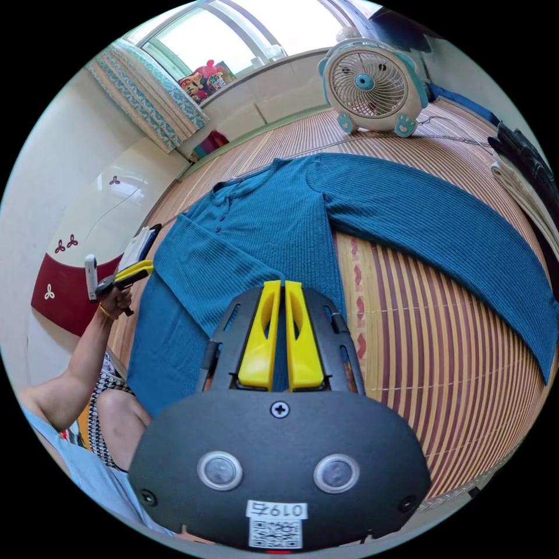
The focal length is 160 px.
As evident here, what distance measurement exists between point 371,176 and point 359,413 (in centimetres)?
35.3

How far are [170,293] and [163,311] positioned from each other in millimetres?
53

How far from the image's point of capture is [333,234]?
0.237 meters

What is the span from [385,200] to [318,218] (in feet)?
0.398

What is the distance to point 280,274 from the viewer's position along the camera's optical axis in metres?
0.241

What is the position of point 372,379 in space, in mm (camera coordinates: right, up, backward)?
(95, -100, -141)

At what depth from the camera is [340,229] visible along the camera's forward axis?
8.89 inches

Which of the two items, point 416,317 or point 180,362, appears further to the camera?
point 180,362

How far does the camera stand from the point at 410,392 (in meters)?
0.114

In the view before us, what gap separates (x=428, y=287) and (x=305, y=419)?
0.197 m

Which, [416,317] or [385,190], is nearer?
[416,317]

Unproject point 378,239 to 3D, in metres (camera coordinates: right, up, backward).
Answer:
(0.126, 0.060, -0.188)

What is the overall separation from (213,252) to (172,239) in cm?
30.5

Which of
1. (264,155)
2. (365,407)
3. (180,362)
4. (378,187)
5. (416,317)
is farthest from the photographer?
(264,155)

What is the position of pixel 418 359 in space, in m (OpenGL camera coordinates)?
(0.142, -0.078, -0.124)

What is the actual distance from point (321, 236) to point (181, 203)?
3.240 feet

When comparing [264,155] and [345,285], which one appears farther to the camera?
[264,155]

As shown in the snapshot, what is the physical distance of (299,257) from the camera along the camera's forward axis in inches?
8.97

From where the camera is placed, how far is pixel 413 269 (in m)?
0.162

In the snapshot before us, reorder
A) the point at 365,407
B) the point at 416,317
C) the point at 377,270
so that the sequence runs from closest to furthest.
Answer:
1. the point at 365,407
2. the point at 416,317
3. the point at 377,270

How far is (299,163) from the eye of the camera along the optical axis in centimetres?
37.8

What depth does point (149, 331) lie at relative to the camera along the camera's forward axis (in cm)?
37.7

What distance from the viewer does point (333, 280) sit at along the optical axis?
0.190 meters
